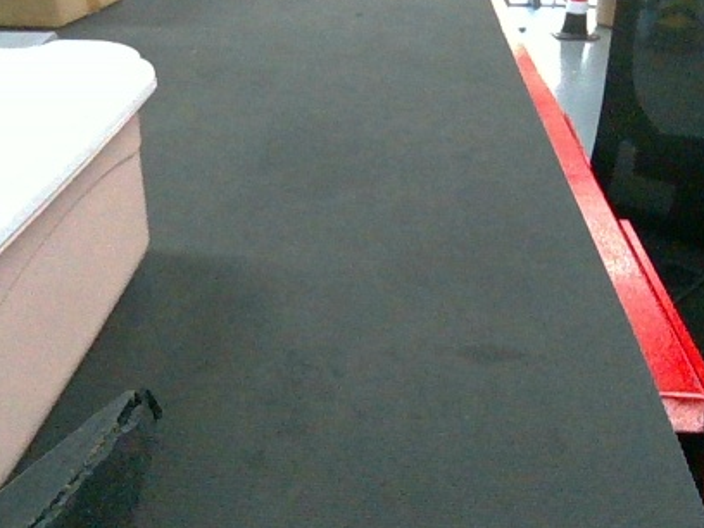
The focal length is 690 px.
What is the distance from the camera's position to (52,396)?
1.271ft

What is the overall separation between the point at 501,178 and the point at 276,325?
0.313 meters

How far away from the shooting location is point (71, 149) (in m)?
0.349

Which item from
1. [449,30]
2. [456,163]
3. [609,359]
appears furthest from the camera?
[449,30]

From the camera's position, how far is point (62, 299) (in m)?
0.384

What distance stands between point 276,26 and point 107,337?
865 mm

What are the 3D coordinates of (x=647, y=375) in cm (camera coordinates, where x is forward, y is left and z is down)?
(42.5, -18.3, 6.9)

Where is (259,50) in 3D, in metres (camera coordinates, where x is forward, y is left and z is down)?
(1.063, 0.142, -0.328)

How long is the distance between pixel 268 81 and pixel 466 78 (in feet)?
0.895

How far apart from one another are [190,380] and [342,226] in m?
0.217

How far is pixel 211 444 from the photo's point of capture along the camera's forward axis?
0.379m

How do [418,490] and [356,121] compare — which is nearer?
[418,490]

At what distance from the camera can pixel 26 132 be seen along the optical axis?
0.351 meters

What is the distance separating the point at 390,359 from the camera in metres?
0.439

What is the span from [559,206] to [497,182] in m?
0.071

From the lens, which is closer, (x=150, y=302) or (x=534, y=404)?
(x=534, y=404)

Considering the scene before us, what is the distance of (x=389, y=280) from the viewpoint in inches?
20.44

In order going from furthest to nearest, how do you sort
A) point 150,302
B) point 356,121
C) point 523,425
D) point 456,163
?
point 356,121
point 456,163
point 150,302
point 523,425

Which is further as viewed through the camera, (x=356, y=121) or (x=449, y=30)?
(x=449, y=30)

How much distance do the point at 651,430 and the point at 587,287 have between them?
14.6 cm

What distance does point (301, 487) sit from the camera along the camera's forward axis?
0.356 meters

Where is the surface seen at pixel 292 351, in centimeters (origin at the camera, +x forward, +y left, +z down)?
(44.6, 3.8, 5.6)

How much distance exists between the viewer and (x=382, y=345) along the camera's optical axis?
1.481 feet
